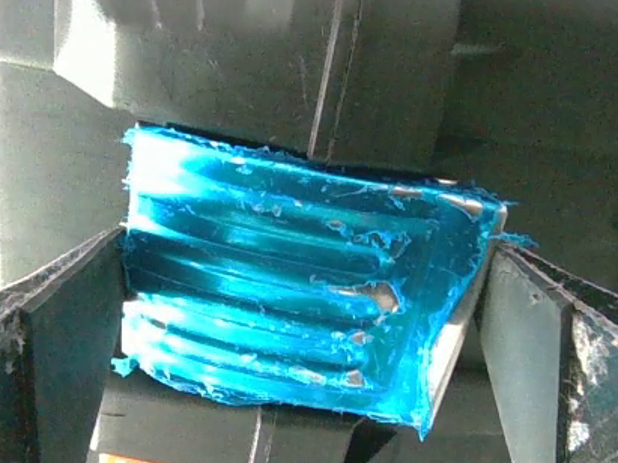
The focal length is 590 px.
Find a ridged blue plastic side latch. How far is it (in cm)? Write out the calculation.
Location: (292, 281)
Edges: (123, 252), (469, 318)
Size in the image = √((469 − 123)² + (318 − 252)²) = 352 px
True size ≈ 8.1 cm
Distance from the camera = focal length × true size ÷ size in the image = 590 × 8.1 ÷ 352 = 13.6 cm
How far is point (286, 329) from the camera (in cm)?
13.7
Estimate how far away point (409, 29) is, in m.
0.123
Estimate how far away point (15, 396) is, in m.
0.091
